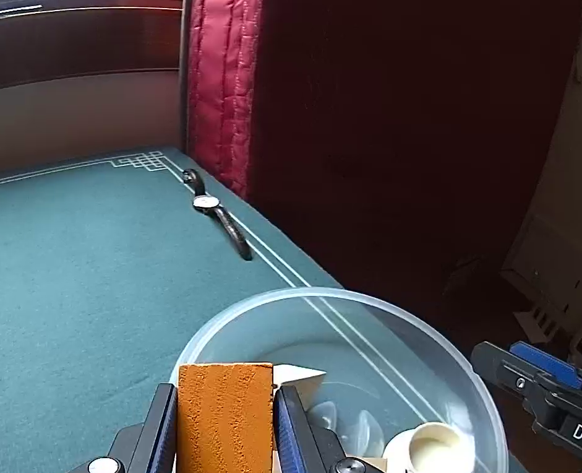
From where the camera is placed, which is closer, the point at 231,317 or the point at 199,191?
the point at 231,317

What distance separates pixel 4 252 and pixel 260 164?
308 millimetres

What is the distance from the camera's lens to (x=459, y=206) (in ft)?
3.04

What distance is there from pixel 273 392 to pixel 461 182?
888 mm

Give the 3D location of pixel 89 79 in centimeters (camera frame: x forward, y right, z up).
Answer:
(49.8, -29.6, 25.8)

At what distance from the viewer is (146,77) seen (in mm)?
557

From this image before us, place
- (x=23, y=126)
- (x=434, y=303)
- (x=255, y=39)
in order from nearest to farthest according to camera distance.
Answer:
(x=255, y=39) < (x=23, y=126) < (x=434, y=303)

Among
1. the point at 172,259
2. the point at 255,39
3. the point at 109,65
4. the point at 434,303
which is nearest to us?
the point at 172,259

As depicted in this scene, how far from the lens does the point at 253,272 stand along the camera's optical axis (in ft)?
1.17

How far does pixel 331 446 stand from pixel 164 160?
20.84 inches

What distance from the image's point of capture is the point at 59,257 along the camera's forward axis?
309 mm

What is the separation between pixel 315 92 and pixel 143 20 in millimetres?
312

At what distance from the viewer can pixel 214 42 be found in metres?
0.45

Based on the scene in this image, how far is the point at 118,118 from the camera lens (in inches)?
21.89

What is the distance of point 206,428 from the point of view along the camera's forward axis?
10.0 centimetres

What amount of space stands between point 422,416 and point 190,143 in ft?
1.60

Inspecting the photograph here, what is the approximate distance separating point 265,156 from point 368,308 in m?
0.24

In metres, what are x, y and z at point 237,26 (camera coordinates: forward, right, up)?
(0.411, -0.053, 0.257)

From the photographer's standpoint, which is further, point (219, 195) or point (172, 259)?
point (219, 195)

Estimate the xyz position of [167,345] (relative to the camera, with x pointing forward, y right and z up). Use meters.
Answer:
(0.257, -0.089, -0.078)

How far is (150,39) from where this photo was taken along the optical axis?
0.53 meters

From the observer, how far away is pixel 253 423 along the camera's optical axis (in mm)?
102

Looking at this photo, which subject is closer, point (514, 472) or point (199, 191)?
point (514, 472)
